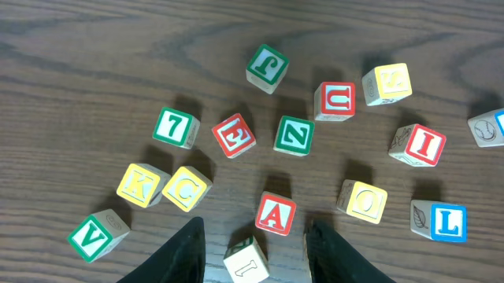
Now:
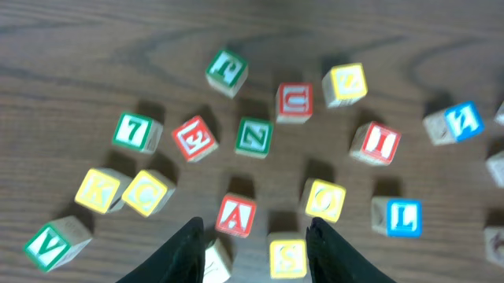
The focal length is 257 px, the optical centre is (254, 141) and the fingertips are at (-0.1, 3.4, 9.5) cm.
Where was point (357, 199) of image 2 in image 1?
[396, 201]
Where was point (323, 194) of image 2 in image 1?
[364, 196]
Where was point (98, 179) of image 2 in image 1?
[138, 174]
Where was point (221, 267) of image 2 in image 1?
[260, 266]
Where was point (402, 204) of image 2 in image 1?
[446, 209]
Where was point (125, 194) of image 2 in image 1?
[165, 190]
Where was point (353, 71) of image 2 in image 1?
[397, 70]
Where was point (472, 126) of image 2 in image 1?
out of view
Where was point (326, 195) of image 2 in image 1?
[368, 197]
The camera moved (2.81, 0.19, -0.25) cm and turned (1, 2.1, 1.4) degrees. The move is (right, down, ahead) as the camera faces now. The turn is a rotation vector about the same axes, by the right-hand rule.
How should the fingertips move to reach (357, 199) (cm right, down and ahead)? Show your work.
Same point in image 1: (396, 201)
Lens distortion: small
Corrected for the turn = (396, 201) rotated by (-1, -2.1, -1.4) degrees = (386, 201)
Shift in x = 386 - 357 = 29 px
Pixels from centre = 386 - 254 = 132 px
Depth = (focal length * move right - pixels from centre * move ahead) / shift = (257 * 2.81 - 132 * (-0.25)) / 29 = (722.17 - (-33)) / 29 = 755.17 / 29 = 26.0 cm
Right of the camera ≈ 10.6 cm
Down from the camera ≈ 5.9 cm
From the fingertips = (right, down, depth) - fingertips = (10.6, 5.9, 26.0) - (-0.1, 3.4, 9.5) = (10.7, 2.5, 16.5) cm
Between the fingers? no
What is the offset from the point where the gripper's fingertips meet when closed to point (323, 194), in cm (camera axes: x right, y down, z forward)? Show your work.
Same point in image 1: (364, 196)
Lens distortion: small
Corrected for the turn = (364, 196) rotated by (-1, -2.1, -1.4) degrees = (355, 197)
Shift in x = 355 - 323 = 32 px
Pixels from centre = 355 - 254 = 101 px
Depth = (focal length * move right - pixels from centre * move ahead) / shift = (257 * 2.81 - 101 * (-0.25)) / 32 = (722.17 - (-25.25)) / 32 = 747.42 / 32 = 23.4 cm
Right of the camera = (x - centre x) * depth / focal length = (323 - 254) * 23.4 / 257 = 6.3 cm
Down from the camera = (y - centre y) * depth / focal length = (194 - 141) * 23.4 / 257 = 4.8 cm
From the fingertips = (right, down, depth) - fingertips = (6.3, 4.8, 23.4) - (-0.1, 3.4, 9.5) = (6.4, 1.4, 13.9) cm
Between the fingers? no
